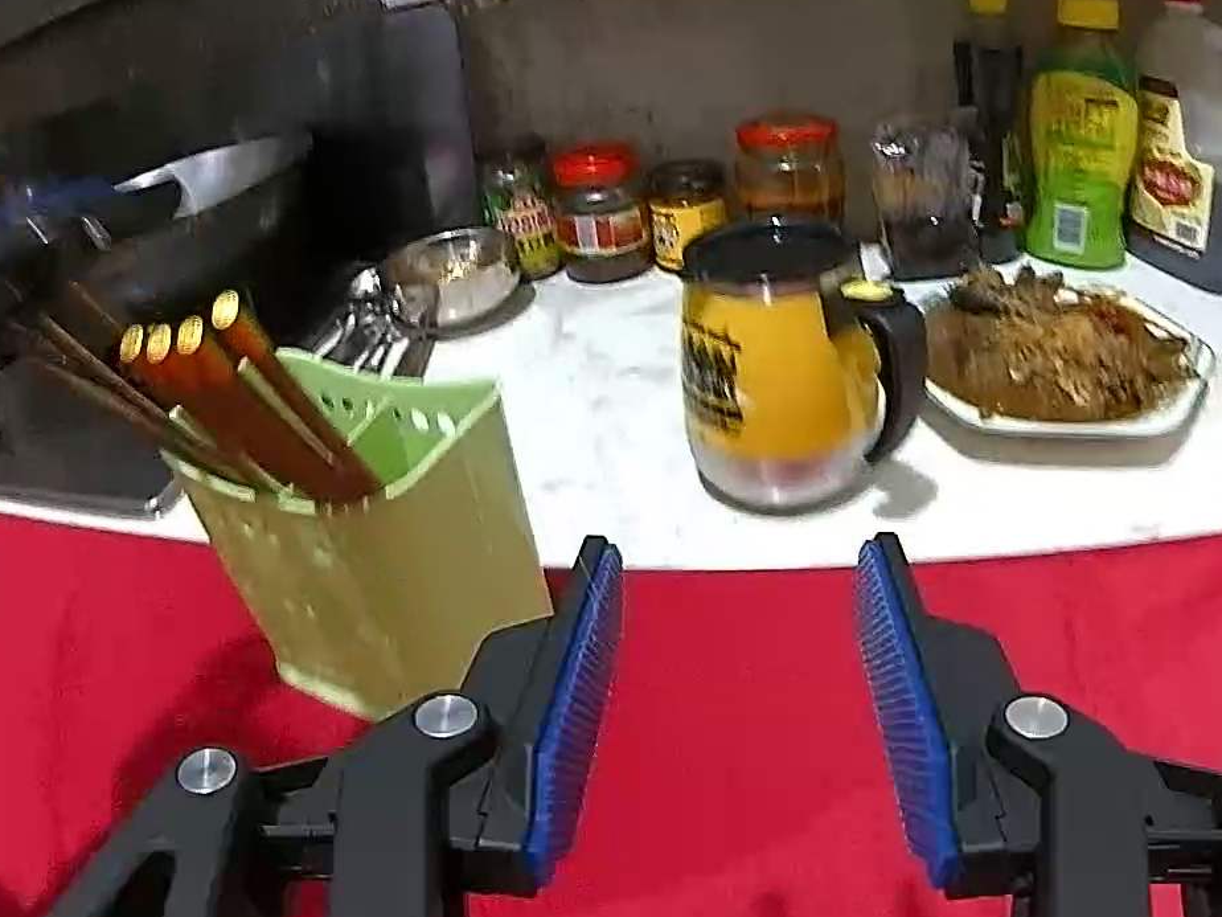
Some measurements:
To push the pale green slotted utensil holder at (x=376, y=604) off the nearer of the photo's left and right edges, which side of it do I poke, right or left? Answer in JSON. Answer: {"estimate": "right"}
Which half of the frame is the worse place to drop a tool that must not touch the pale green slotted utensil holder at (x=376, y=604), left or right? Answer in JSON. Answer: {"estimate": "left"}
